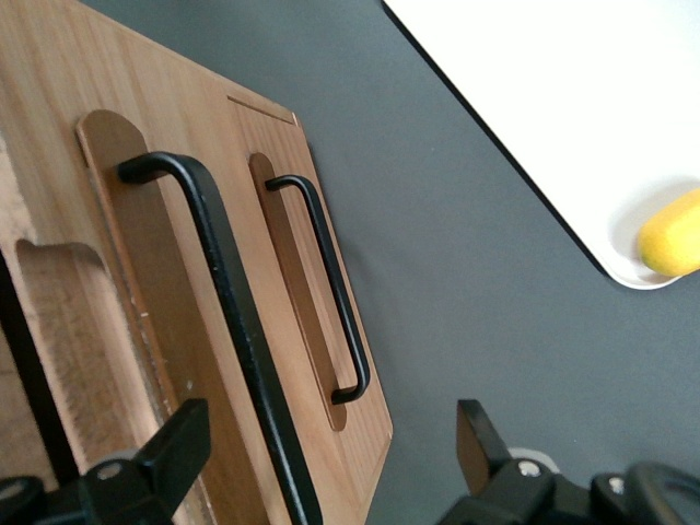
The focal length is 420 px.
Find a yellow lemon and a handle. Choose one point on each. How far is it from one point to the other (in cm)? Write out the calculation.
Yellow lemon: at (669, 237), depth: about 31.2 cm
Handle: at (348, 394), depth: about 30.4 cm
Offset in the image plane: about 26.6 cm
Depth offset = 31.2 - 30.4 = 0.8 cm
Total distance = sqrt(offset in the image plane^2 + depth offset^2) = sqrt(26.6^2 + 0.8^2) = 26.6 cm
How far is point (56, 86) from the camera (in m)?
0.142
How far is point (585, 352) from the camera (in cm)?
38.3
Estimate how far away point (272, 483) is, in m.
0.188
